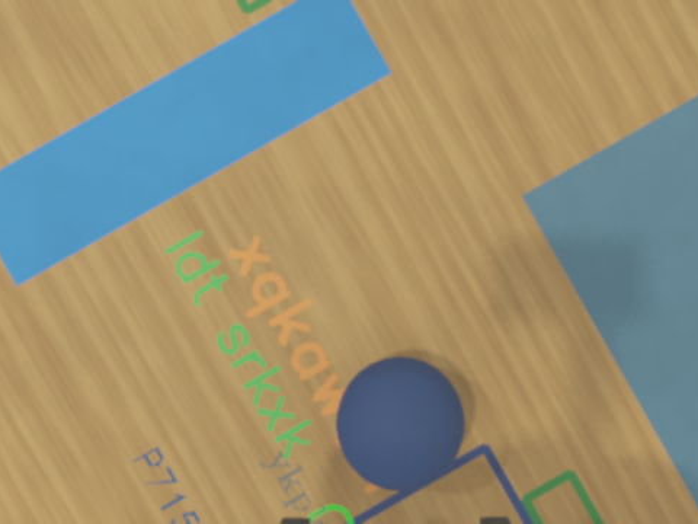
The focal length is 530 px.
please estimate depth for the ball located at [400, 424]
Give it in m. 0.145 meters.
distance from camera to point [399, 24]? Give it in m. 0.183 meters.
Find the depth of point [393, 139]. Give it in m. 0.184 meters.
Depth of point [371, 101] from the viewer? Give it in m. 0.184 meters.
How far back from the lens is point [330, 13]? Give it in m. 0.185 meters.
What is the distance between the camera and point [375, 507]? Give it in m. 0.185 meters.
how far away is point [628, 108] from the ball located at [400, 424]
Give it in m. 0.133 meters.
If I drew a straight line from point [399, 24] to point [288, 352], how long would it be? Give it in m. 0.120 meters.
